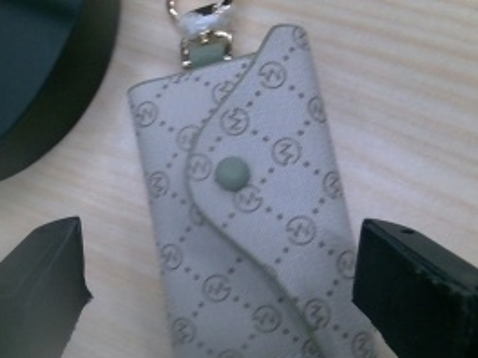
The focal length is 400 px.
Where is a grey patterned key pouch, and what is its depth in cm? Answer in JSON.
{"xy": [256, 243], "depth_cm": 11.6}
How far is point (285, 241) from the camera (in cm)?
11.6
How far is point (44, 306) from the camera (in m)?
0.07
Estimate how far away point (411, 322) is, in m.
0.07
